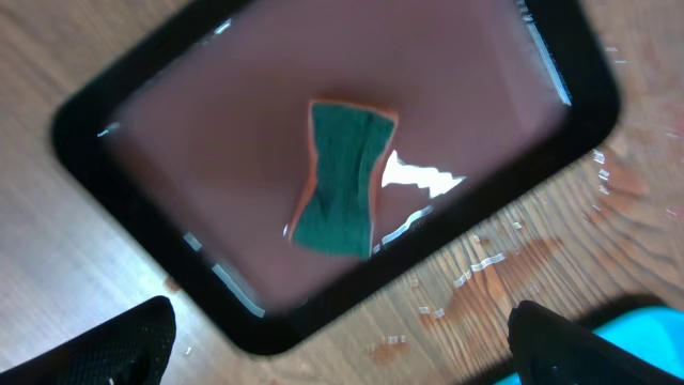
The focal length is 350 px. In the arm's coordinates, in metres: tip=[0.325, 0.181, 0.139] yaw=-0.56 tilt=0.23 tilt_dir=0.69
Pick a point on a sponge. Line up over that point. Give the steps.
Sponge: at (342, 176)
Spot straight below the gripper: (325, 195)
Error right in the image ≈ 0.010 m
Error up in the image ≈ 0.012 m
Image right, in the arm's axes = (cos(yaw), sin(yaw)) = (cos(-0.56), sin(-0.56)) = (0.847, -0.531)
Image up, in the arm's axes = (-sin(yaw), cos(yaw)) = (0.531, 0.847)
Move = error right · image right + error up · image up = 0.010 · (0.847, -0.531) + 0.012 · (0.531, 0.847) = (0.015, 0.005) m
New position = tip + move = (0.325, 0.181) + (0.015, 0.005) = (0.340, 0.186) m
Distance to move = √(0.015² + 0.005²) = 0.016 m
Lined up already (within 0.02 m)? 0.016 < 0.02, so yes
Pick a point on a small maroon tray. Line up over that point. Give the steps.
Small maroon tray: at (97, 123)
Spot straight below the gripper: (325, 195)
Error right in the image ≈ -0.132 m
Error up in the image ≈ 0.046 m
Image right, in the arm's axes = (cos(yaw), sin(yaw)) = (cos(-0.56), sin(-0.56)) = (0.847, -0.531)
Image up, in the arm's axes = (-sin(yaw), cos(yaw)) = (0.531, 0.847)
Move = error right · image right + error up · image up = -0.132 · (0.847, -0.531) + 0.046 · (0.531, 0.847) = (-0.087, 0.109) m
New position = tip + move = (0.325, 0.181) + (-0.087, 0.109) = (0.238, 0.290) m
Distance to move = √((-0.087)² + 0.109²) = 0.139 m
Lined up already (within 0.02 m)? 0.139 ≥ 0.02, so no
